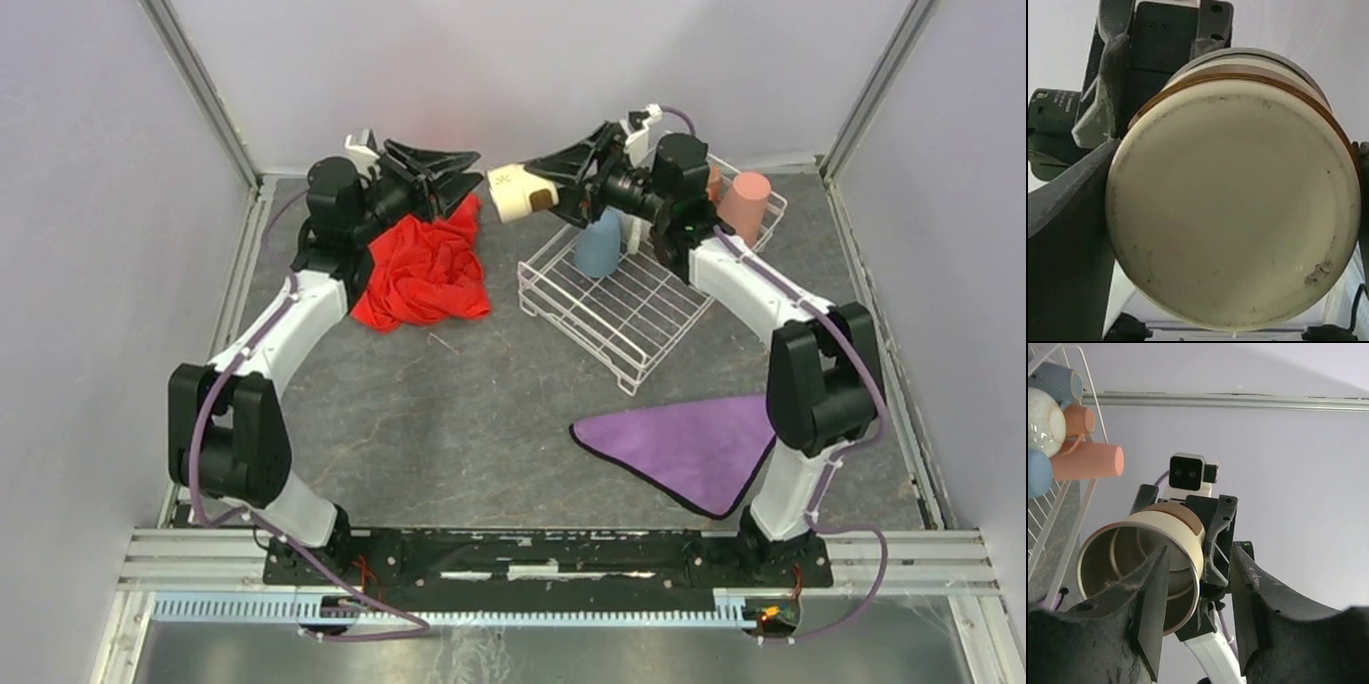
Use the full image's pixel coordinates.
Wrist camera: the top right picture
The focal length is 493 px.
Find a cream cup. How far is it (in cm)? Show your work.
Pixel: (1233, 200)
Opposite edges: (1142, 291), (1329, 104)
Apparent size = √((1329 − 1142)² + (291 − 104)²) = 264 px
Real size ≈ 6.7 cm
Distance = focal length × real size / apparent size = 493 × 6.7 / 264 = 12.5 cm
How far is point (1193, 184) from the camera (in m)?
0.119
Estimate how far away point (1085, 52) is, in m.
0.725
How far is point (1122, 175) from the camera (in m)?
0.119
